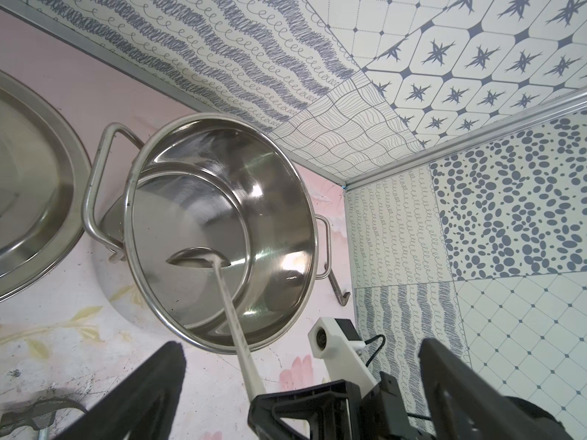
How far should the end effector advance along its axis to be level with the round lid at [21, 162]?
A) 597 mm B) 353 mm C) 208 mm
C
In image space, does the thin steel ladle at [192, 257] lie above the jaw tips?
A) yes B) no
A
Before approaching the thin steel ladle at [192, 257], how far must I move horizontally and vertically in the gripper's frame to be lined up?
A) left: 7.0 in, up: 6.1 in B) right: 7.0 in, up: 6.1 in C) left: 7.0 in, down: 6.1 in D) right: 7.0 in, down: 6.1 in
C
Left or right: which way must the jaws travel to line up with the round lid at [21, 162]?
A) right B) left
B
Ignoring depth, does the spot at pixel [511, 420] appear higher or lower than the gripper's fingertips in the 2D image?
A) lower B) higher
A
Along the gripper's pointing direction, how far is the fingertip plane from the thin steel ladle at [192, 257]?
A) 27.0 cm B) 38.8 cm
A
